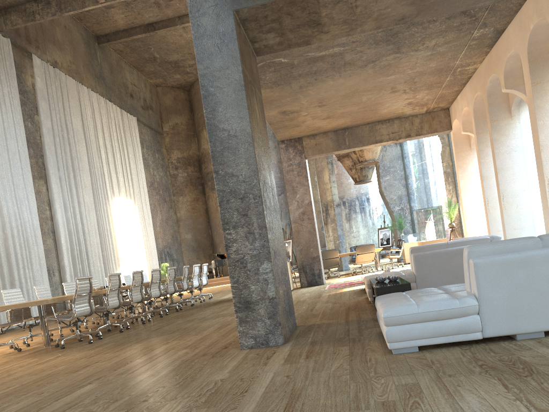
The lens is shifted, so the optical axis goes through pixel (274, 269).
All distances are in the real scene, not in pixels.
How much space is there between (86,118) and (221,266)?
410 inches

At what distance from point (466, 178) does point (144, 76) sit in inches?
775

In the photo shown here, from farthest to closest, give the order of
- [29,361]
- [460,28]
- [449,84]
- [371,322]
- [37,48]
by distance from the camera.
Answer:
[37,48]
[449,84]
[460,28]
[29,361]
[371,322]

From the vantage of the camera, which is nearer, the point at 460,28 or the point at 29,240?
the point at 460,28

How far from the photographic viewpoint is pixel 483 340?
11.5ft

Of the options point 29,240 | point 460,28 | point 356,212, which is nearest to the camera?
point 460,28

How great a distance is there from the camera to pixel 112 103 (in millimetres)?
20516

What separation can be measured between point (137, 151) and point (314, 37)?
18.8m

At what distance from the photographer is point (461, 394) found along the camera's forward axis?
8.00 feet

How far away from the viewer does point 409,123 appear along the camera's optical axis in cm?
1169

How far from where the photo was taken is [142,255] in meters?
21.5

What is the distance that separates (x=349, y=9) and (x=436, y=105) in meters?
7.09

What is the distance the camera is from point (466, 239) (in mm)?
6653

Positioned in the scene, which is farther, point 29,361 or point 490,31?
point 490,31

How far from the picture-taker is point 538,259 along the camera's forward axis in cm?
332

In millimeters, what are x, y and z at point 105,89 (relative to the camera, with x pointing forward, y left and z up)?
(20560, 7358, 7845)

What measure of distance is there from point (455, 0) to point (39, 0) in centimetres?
1337

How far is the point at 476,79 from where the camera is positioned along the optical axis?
9.16m

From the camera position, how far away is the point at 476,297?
3431 millimetres

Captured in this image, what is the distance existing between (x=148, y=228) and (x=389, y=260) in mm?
11368

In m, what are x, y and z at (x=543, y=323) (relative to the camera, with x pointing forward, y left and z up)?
(3.33, -1.90, -0.38)

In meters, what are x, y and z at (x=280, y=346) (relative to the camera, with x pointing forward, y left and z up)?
(4.51, -0.06, -0.74)

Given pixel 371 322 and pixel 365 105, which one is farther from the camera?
pixel 365 105
